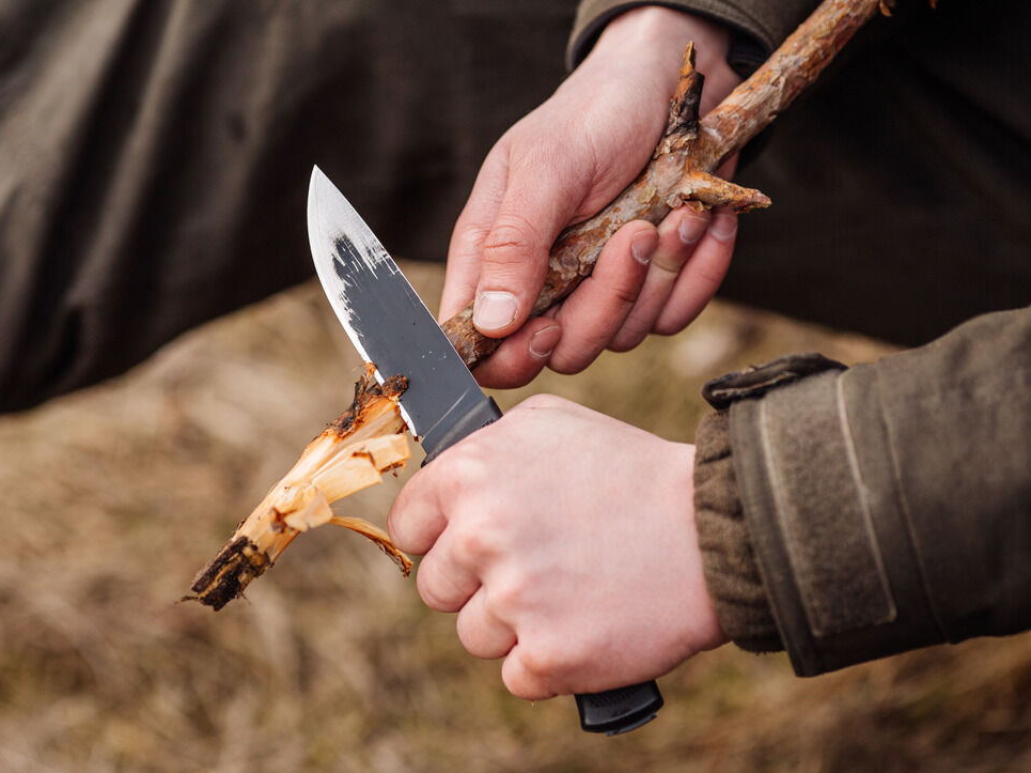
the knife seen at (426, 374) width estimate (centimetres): 2.7
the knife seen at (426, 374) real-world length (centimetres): 24.1
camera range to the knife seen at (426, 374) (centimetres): 56.5
